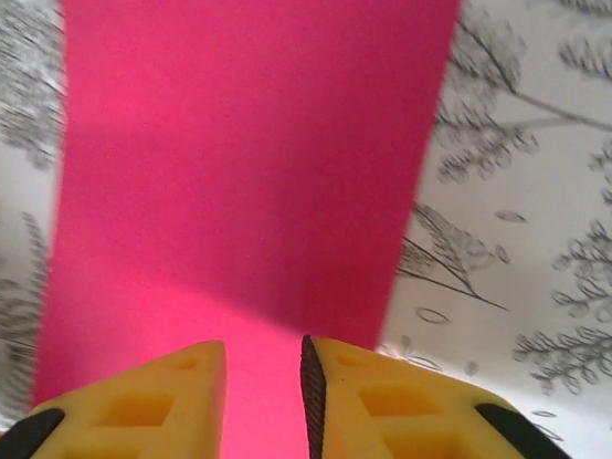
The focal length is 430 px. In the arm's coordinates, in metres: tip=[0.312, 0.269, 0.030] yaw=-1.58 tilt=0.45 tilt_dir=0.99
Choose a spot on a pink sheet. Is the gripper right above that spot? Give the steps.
Pink sheet: pixel (254, 69)
Where the gripper would land: (290, 323)
Gap right in the image ≈ -0.008 m
Gap up in the image ≈ 0.062 m
Image right, in the arm's axes = (cos(yaw), sin(yaw)) = (cos(-1.58), sin(-1.58)) = (-0.009, -1.000)
Image up, in the arm's axes = (-sin(yaw), cos(yaw)) = (1.000, -0.009)
Move = gap right × image right + gap up × image up = -0.008 × (-0.009, -1.000) + 0.062 × (1.000, -0.009) = (0.062, 0.007) m
New position = tip + move = (0.312, 0.269) + (0.062, 0.007) = (0.374, 0.276) m
Distance to move = √(0.062² + 0.007²) = 0.062 m
Lined up (within 0.02 m)? 0.062 ≥ 0.02, so no
